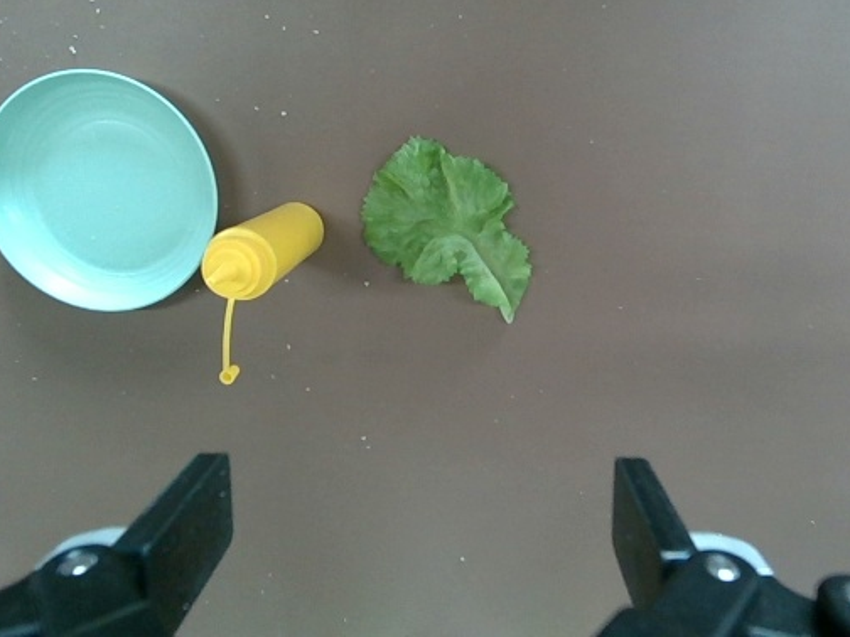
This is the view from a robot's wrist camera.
Input: If the yellow squeeze bottle near (248,256) drifted to the left in the image, would it gain clearance from the green lettuce leaf?
Output: Yes
Input: To put a marker next to the yellow squeeze bottle near (248,256) on the side farthest from the green lettuce leaf, should it go on the left or right of the yellow squeeze bottle near (248,256) in the photo?
Output: Left
